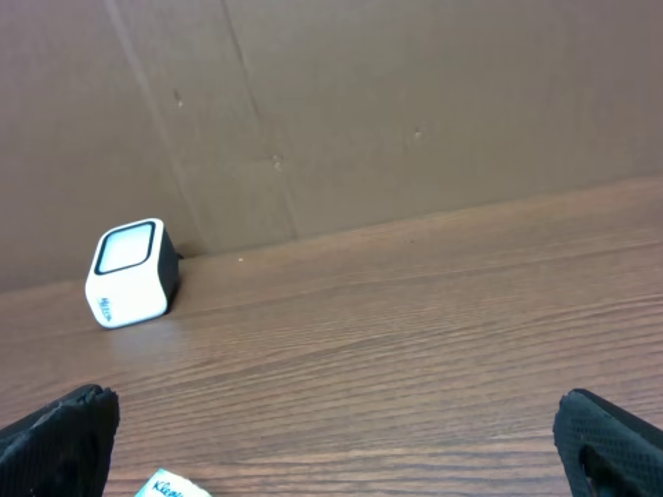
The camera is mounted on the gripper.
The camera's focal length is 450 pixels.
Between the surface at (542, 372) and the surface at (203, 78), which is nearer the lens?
surface at (542, 372)
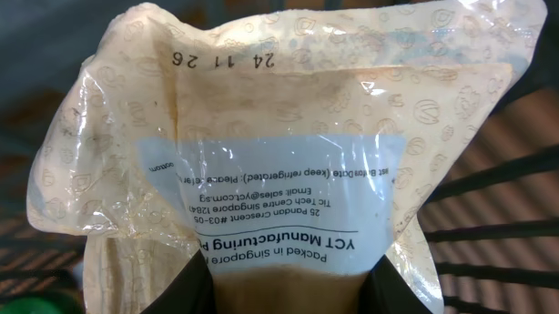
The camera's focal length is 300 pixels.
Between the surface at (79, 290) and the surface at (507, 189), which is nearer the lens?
surface at (507, 189)
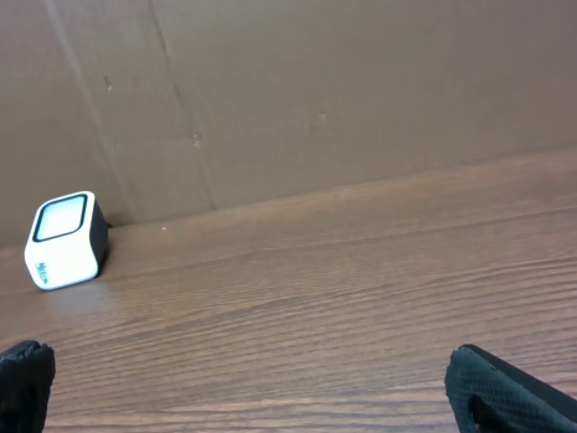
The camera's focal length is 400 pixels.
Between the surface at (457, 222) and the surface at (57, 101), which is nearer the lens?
surface at (457, 222)
